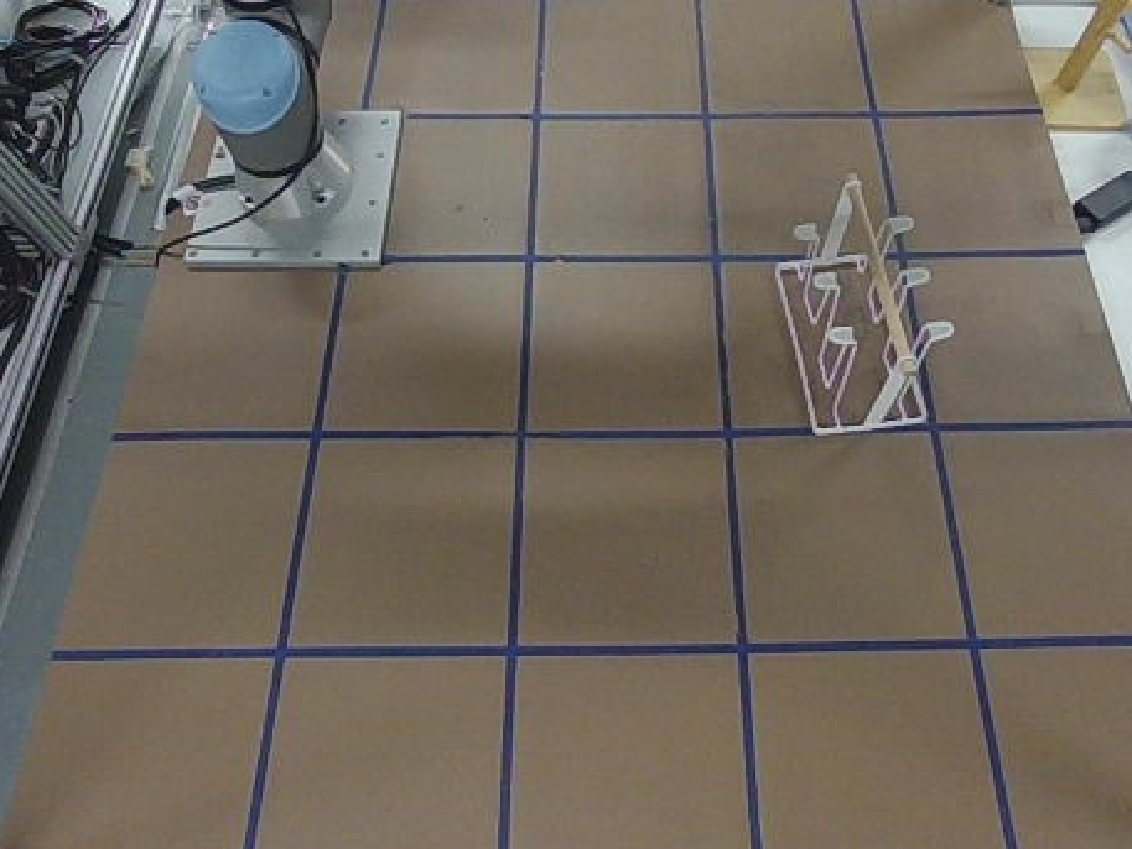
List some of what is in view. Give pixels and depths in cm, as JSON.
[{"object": "wooden mug tree stand", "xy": [1071, 87], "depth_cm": 139.7}, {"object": "white wire rack", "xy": [860, 345], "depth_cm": 111.8}]
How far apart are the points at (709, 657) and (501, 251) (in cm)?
55.3
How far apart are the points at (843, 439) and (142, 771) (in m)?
0.80
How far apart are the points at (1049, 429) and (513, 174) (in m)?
0.74
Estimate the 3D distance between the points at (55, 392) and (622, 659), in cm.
159.9
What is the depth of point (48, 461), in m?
1.90
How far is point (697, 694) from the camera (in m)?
0.92
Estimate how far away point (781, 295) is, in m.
1.15
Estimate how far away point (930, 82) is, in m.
1.32
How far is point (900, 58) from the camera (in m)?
1.35
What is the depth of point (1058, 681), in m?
0.93
